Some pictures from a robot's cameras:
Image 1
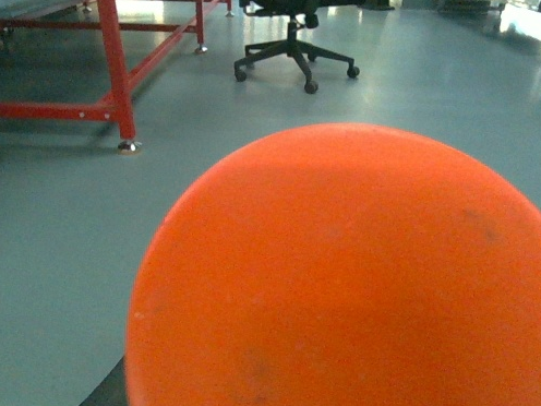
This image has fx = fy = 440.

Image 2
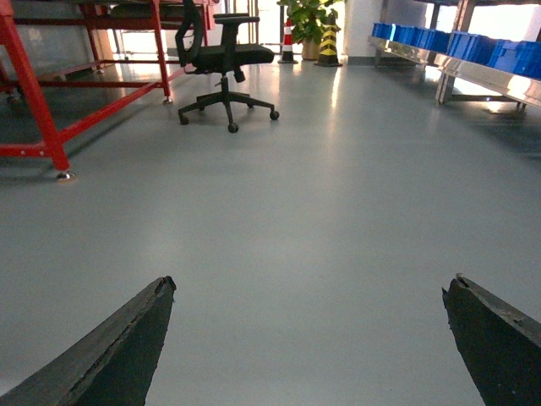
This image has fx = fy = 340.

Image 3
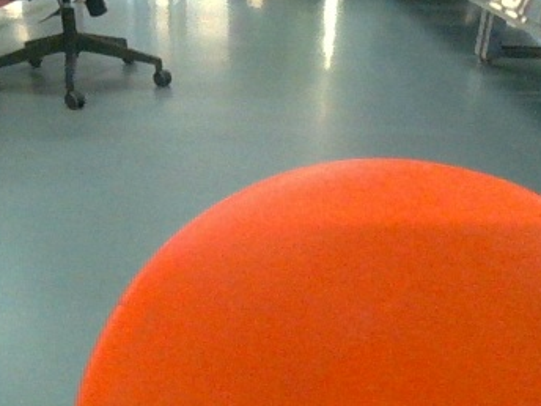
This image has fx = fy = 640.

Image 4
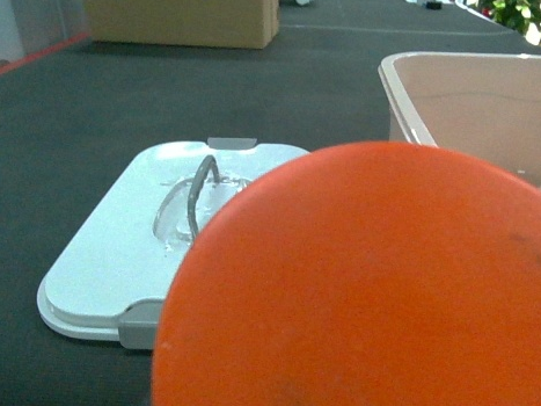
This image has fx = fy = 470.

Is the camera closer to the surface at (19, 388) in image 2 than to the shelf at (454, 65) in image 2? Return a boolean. true
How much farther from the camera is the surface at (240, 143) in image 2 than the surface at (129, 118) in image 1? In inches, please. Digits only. 18.6
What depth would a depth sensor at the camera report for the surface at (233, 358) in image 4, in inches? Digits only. 2.6
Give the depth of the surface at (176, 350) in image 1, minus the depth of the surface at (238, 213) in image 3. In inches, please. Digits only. -0.9
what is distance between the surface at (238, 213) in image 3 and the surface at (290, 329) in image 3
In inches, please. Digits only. 0.8
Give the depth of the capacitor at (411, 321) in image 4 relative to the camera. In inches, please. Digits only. 2.5
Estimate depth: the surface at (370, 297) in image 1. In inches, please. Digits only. 2.8
